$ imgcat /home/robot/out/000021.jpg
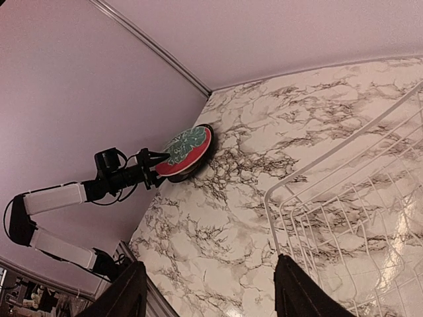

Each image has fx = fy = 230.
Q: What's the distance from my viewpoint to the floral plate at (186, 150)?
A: 74.5 centimetres.
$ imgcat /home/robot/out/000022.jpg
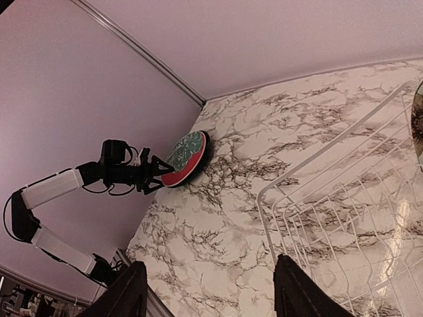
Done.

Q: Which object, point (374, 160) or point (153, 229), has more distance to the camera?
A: Point (153, 229).
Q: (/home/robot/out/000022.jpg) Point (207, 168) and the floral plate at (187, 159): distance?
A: 12.6 centimetres.
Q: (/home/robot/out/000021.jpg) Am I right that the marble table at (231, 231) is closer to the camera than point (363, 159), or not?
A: No.
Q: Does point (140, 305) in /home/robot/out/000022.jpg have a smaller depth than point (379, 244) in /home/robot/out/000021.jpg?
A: Yes.
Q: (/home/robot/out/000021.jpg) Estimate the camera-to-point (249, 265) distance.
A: 39.2 centimetres.
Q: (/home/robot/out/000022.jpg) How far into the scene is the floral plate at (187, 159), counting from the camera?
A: 77.9 centimetres.
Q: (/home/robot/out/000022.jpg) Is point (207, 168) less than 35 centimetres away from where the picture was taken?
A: No.
